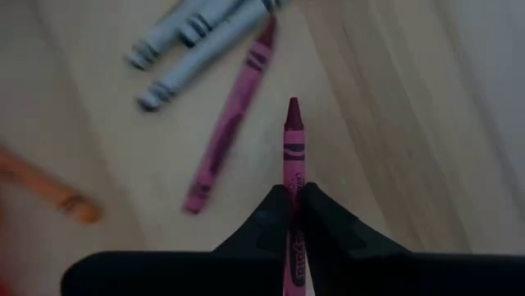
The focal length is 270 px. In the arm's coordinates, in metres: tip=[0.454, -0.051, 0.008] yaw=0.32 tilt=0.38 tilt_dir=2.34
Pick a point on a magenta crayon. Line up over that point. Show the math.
Magenta crayon: pixel (292, 144)
Going straight down, the gripper lands at: (293, 190)
Offset right in the picture: about 0.002 m
Offset up in the picture: about 0.021 m
Picture right, in the arm's axes = (cos(yaw), sin(yaw)) = (cos(0.32), sin(0.32)) = (0.949, 0.315)
Picture up, in the arm's axes = (-sin(yaw), cos(yaw)) = (-0.315, 0.949)
Move = offset right * picture right + offset up * picture up = 0.002 * (0.949, 0.315) + 0.021 * (-0.315, 0.949) = (-0.005, 0.021) m
New position = tip + move = (0.454, -0.051) + (-0.005, 0.021) = (0.449, -0.030) m
Length of the move = sqrt((-0.005)^2 + 0.021^2) = 0.022 m
Lined up before the move (within 0.02 m)? 0.022 >= 0.02, so no
